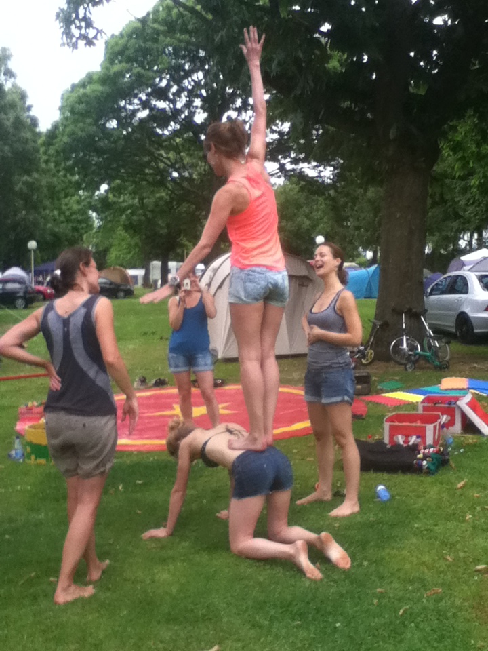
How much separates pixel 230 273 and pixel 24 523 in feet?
7.65

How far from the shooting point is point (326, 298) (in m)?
5.24

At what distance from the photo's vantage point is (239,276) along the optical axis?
445 centimetres

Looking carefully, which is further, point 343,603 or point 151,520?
point 151,520

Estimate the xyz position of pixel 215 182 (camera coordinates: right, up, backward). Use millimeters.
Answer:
(-1154, 5880, -31203)

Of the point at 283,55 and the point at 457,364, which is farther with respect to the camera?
the point at 457,364

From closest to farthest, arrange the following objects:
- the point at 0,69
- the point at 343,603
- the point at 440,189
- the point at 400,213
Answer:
the point at 343,603
the point at 400,213
the point at 440,189
the point at 0,69

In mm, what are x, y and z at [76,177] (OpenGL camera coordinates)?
(-7511, 6631, -34062)

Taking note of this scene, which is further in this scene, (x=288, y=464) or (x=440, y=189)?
(x=440, y=189)

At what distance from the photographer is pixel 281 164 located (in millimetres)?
30734

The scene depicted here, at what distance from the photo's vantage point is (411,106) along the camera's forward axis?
12.9 metres

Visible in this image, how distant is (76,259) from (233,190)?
3.26 feet

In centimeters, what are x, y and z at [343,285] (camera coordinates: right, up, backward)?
(70, 28, -530)

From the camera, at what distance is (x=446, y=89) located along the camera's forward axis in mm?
12664

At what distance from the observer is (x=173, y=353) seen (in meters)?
6.69

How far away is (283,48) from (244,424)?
5731 millimetres

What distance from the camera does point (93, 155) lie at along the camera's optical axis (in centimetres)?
3045

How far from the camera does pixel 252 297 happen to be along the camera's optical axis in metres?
4.43

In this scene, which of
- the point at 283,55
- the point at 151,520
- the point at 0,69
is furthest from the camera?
the point at 0,69

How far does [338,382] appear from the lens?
198 inches

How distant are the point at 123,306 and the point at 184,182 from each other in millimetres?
6193

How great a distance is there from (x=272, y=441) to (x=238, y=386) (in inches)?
281

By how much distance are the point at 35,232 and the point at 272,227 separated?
43.8 meters
